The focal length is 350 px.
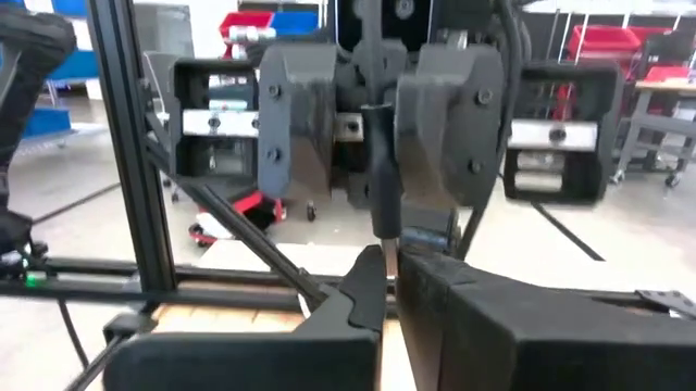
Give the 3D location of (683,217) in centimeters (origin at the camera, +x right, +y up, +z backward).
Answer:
(262.2, -16.2, -272.8)

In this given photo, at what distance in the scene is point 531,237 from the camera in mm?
2390

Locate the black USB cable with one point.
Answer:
[380,173]

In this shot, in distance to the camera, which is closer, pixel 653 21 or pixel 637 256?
pixel 637 256

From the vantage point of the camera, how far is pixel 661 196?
3.180 m

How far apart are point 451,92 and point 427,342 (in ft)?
0.212

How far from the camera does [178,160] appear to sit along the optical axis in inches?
6.37

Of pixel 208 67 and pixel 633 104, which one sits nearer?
pixel 208 67

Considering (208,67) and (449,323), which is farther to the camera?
(208,67)

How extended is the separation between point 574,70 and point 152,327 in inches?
19.54

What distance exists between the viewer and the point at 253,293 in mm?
490

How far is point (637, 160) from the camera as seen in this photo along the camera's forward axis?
3.626m

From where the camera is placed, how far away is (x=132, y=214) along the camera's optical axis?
17.16 inches

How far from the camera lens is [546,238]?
2.375 meters

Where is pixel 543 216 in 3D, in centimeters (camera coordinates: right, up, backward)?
(152.5, -15.3, -273.2)

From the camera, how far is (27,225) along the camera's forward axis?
0.518 m

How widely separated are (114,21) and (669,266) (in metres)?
2.754

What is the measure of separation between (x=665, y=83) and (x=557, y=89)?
4.342 m
